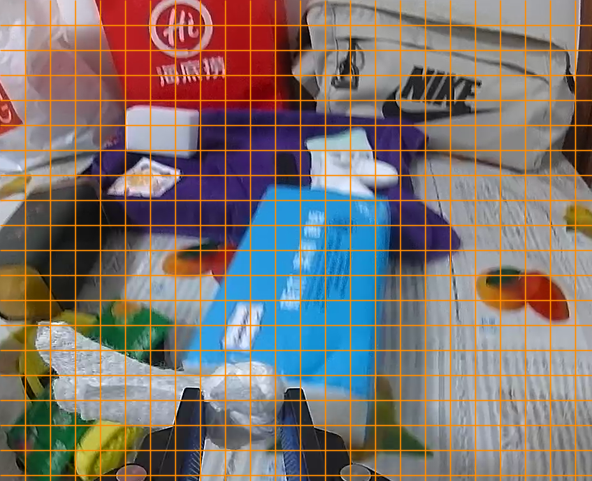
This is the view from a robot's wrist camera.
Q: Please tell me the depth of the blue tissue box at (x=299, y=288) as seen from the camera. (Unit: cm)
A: Roughly 19.8 cm.
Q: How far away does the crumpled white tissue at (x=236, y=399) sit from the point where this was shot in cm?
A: Roughly 10.6 cm.
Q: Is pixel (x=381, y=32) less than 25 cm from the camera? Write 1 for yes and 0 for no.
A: 0
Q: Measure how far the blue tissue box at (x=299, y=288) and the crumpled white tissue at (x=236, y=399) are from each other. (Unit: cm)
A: Roughly 9.7 cm.
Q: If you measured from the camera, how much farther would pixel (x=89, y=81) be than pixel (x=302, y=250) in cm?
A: Roughly 26.0 cm.
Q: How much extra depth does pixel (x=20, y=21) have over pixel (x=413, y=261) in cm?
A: Roughly 6.4 cm.
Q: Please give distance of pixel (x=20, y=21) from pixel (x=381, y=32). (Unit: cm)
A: Roughly 45.0 cm.
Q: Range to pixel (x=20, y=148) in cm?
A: Roughly 47.0 cm.
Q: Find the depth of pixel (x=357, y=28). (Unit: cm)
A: Roughly 41.7 cm.
